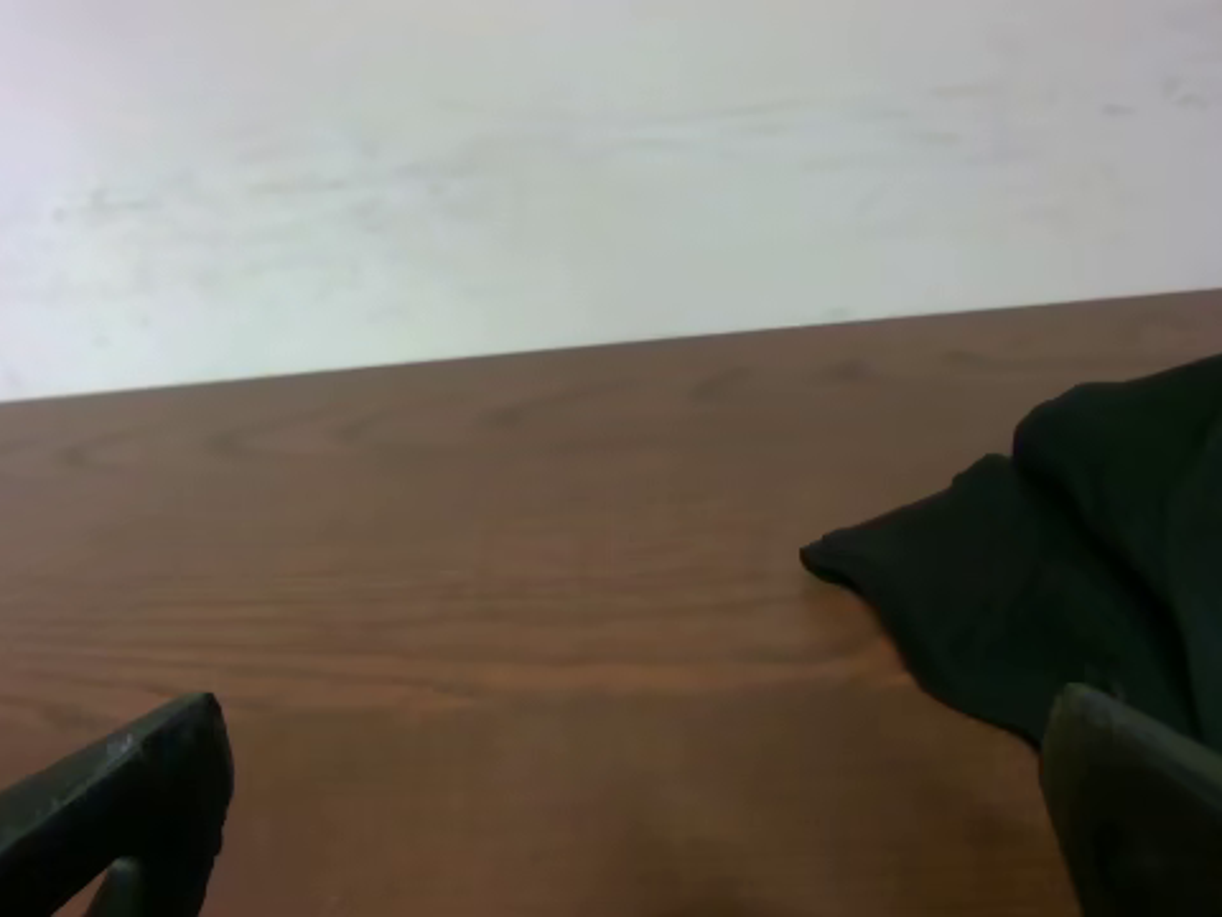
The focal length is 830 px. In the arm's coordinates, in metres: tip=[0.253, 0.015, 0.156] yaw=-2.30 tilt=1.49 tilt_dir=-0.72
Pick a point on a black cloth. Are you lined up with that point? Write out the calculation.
Black cloth: at (1187, 561)
Where the gripper would land if it went straight down: below the image
Gap right in the image ~ 0.188 m
Gap up in the image ~ 0.180 m
Image right, in the arm's axes = (cos(yaw), sin(yaw)) = (cos(-2.30), sin(-2.30)) = (-0.666, -0.746)
Image up, in the arm's axes = (-sin(yaw), cos(yaw)) = (0.746, -0.666)
Move = gap right * image right + gap up * image up = 0.188 * (-0.666, -0.746) + 0.180 * (0.746, -0.666) = (0.009, -0.260) m
New position = tip + move = (0.253, 0.015) + (0.009, -0.260) = (0.262, -0.245) m
Distance to move = sqrt(0.009**2 + (-0.260)**2) = 0.260 m
Lined up (within 0.02 m)? 0.260 >= 0.02, so no
